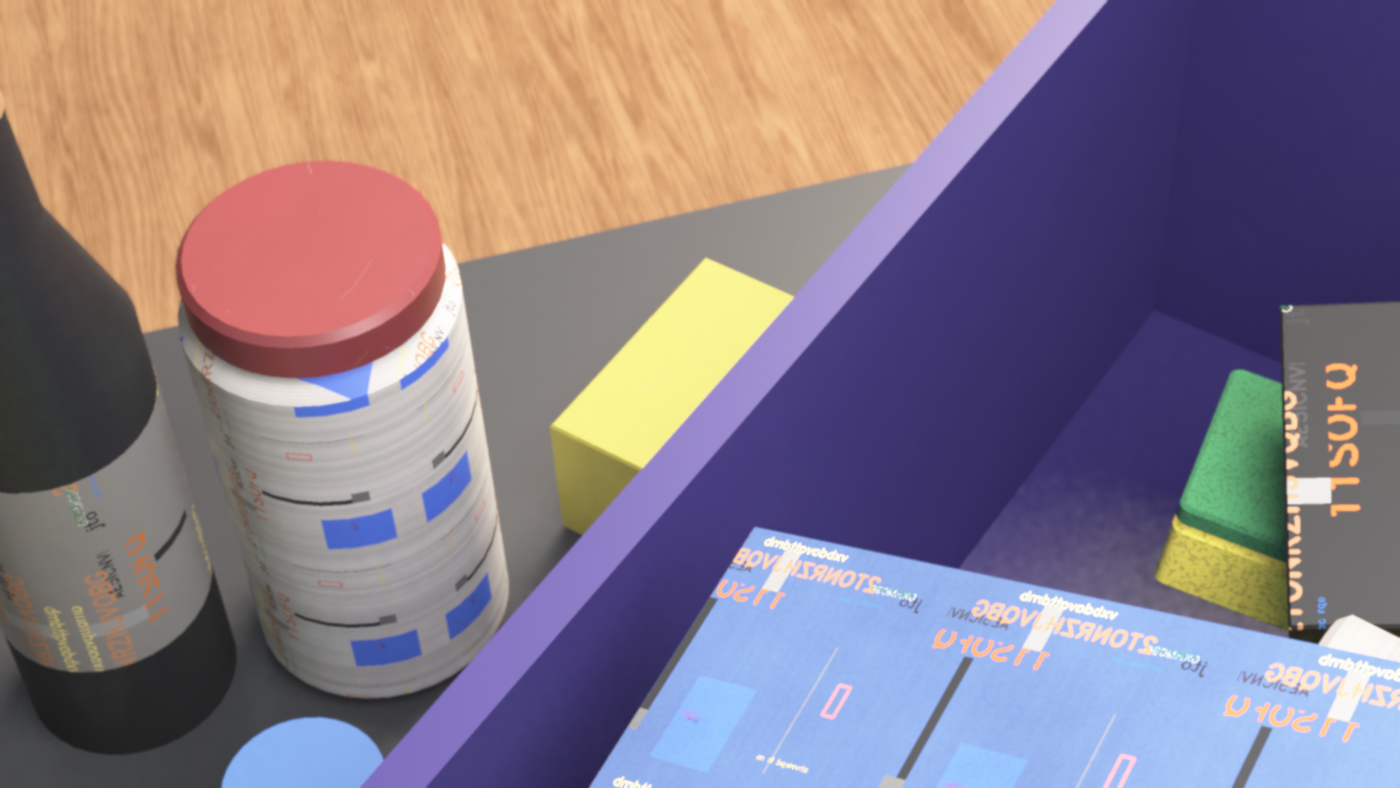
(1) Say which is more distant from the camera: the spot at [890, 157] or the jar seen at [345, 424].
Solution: spot at [890, 157]
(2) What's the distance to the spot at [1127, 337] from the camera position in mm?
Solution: 795
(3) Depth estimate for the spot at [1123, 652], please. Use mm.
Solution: 461
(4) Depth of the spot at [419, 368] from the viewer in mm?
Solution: 632
